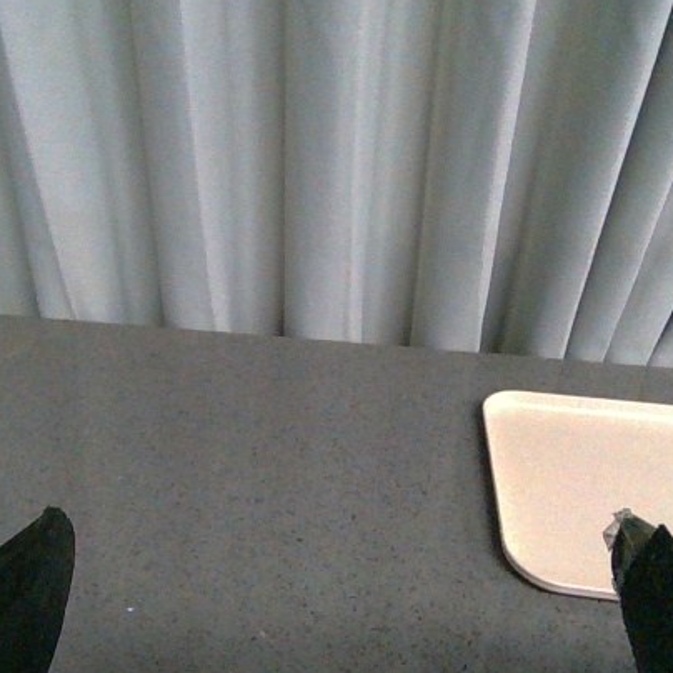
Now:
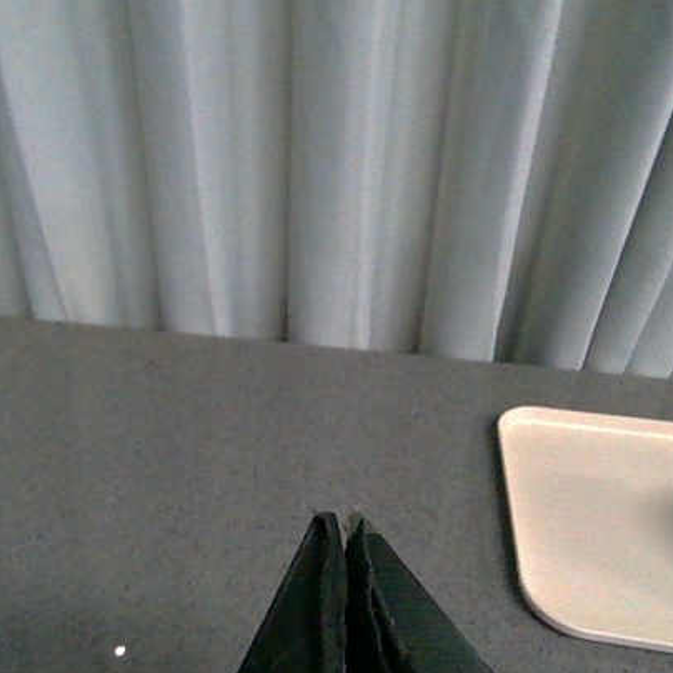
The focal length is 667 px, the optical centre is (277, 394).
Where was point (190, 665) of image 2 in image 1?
[196, 620]
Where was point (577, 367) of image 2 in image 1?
[559, 356]
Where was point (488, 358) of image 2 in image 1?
[475, 349]
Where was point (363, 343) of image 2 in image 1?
[356, 338]
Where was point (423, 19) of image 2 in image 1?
[407, 29]
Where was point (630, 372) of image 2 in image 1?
[609, 360]
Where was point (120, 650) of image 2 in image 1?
[130, 608]
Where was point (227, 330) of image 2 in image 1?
[226, 326]
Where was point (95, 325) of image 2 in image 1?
[101, 323]
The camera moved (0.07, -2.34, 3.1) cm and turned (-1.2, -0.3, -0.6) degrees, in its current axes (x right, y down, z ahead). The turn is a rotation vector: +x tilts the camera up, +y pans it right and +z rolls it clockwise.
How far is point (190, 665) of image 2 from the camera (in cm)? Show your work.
In image 1: (196, 620)
Lens distortion: small
With the camera's turn undone = (196, 620) rotated by (1.2, 0.3, 0.6) degrees = (198, 604)
Disparity in y = 604 − 665 = -61 px
Pixels from centre = 604 − 394 = 210 px
Depth = (focal length × move down − pixels from centre × move ahead) ÷ disparity = (667 × (-2.34) − 210 × 3.1) ÷ (-61) = (-1560.78 − 651) ÷ (-61) = -2211.78 ÷ (-61) = 36.3 cm
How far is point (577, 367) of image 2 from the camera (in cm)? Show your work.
In image 1: (559, 356)
Lens distortion: small
With the camera's turn undone = (559, 356) rotated by (1.2, 0.3, 0.6) degrees = (564, 345)
Disparity in y = 345 − 367 = -22 px
Pixels from centre = 345 − 394 = -49 px
Depth = (focal length × move down − pixels from centre × move ahead) ÷ disparity = (667 × (-2.34) − (-49) × 3.1) ÷ (-22) = (-1560.78 − (-151.9)) ÷ (-22) = -1408.88 ÷ (-22) = 64.0 cm
